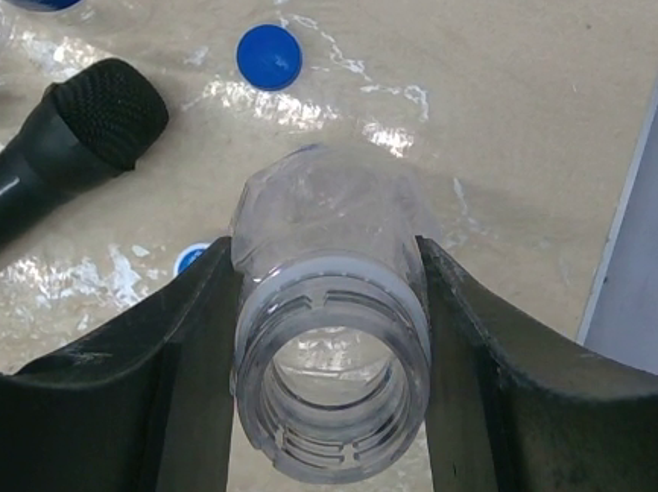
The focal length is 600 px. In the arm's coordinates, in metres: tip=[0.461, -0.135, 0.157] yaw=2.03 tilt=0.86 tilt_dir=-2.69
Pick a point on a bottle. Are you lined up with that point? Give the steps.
Bottle: pixel (309, 307)
Where the gripper would land if it went straight down: (330, 251)
Offset right in the picture ≈ -0.004 m
Offset up in the picture ≈ -0.006 m
Picture right, in the arm's axes = (cos(yaw), sin(yaw)) = (cos(2.03), sin(2.03)) = (-0.443, 0.896)
Picture up, in the arm's axes = (-sin(yaw), cos(yaw)) = (-0.896, -0.443)
Move = offset right × picture right + offset up × picture up = -0.004 × (-0.443, 0.896) + (-0.006) × (-0.896, -0.443) = (0.007, -0.001) m
Target = tip + move = (0.461, -0.135) + (0.007, -0.001) = (0.468, -0.136) m
Distance to move = √(0.007² + (-0.001)²) = 0.007 m
Lined up (within 0.02 m)? 0.007 < 0.02, so yes
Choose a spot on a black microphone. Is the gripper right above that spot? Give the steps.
Black microphone: pixel (96, 123)
Where the gripper would land if it went straight down: (330, 251)
Offset right in the picture ≈ -0.095 m
Offset up in the picture ≈ 0.039 m
Picture right, in the arm's axes = (cos(yaw), sin(yaw)) = (cos(2.03), sin(2.03)) = (-0.443, 0.896)
Picture up, in the arm's axes = (-sin(yaw), cos(yaw)) = (-0.896, -0.443)
Move = offset right × picture right + offset up × picture up = -0.095 × (-0.443, 0.896) + 0.039 × (-0.896, -0.443) = (0.007, -0.102) m
Target = tip + move = (0.461, -0.135) + (0.007, -0.102) = (0.468, -0.237) m
Distance to move = √(0.007² + (-0.102)²) = 0.102 m
Lined up (within 0.02 m)? 0.102 ≥ 0.02, so no
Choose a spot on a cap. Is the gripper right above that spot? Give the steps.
Cap: pixel (268, 55)
Where the gripper would land if it went straight down: (330, 251)
Offset right in the picture ≈ -0.028 m
Offset up in the picture ≈ 0.073 m
Picture right, in the arm's axes = (cos(yaw), sin(yaw)) = (cos(2.03), sin(2.03)) = (-0.443, 0.896)
Picture up, in the arm's axes = (-sin(yaw), cos(yaw)) = (-0.896, -0.443)
Move = offset right × picture right + offset up × picture up = -0.028 × (-0.443, 0.896) + 0.073 × (-0.896, -0.443) = (-0.053, -0.057) m
Target = tip + move = (0.461, -0.135) + (-0.053, -0.057) = (0.408, -0.192) m
Distance to move = √((-0.053)² + (-0.057)²) = 0.078 m
Lined up (within 0.02 m)? 0.078 ≥ 0.02, so no
